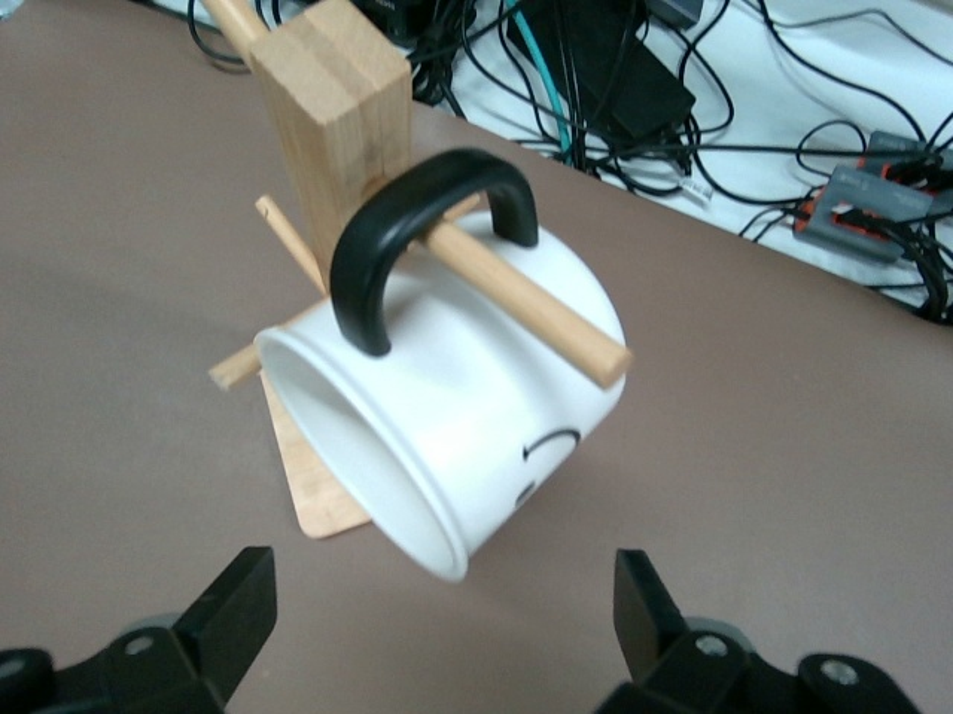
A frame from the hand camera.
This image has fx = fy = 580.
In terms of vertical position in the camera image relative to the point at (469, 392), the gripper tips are further down.
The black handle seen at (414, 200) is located 10.5 cm from the end effector's fingertips.
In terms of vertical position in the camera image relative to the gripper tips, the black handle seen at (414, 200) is further up.
